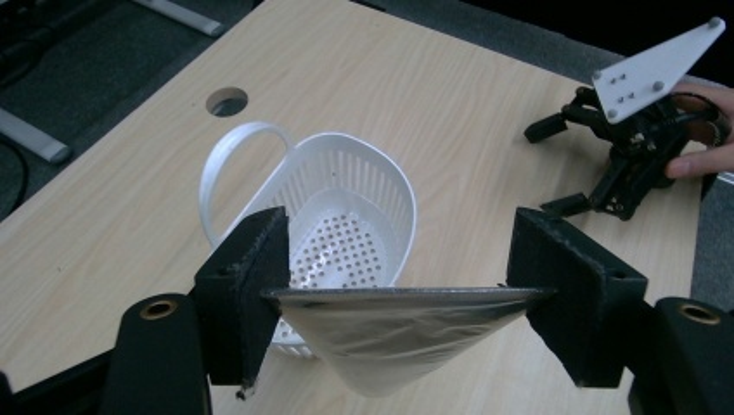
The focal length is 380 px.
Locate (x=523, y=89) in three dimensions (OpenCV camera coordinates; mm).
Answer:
(196, -149, 468)

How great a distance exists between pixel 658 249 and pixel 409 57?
35.4cm

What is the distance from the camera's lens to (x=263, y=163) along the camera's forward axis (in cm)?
40.5

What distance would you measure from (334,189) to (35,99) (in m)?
1.57

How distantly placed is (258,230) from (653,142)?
0.34 metres

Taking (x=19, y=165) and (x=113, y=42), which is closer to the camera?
(x=19, y=165)

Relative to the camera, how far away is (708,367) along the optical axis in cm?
5.2

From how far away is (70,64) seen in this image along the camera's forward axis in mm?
1429

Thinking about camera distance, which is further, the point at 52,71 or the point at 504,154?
the point at 52,71

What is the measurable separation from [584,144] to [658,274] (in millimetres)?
157

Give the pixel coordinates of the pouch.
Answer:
[381, 339]

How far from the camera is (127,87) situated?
54.18 inches

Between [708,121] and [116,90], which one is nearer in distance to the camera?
[708,121]

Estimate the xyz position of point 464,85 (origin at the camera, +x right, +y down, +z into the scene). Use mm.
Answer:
(122, -153, 469)

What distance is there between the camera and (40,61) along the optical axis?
4.717 feet

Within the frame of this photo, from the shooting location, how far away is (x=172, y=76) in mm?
1407

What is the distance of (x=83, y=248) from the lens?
0.35 meters

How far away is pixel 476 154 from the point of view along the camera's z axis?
1.366 feet
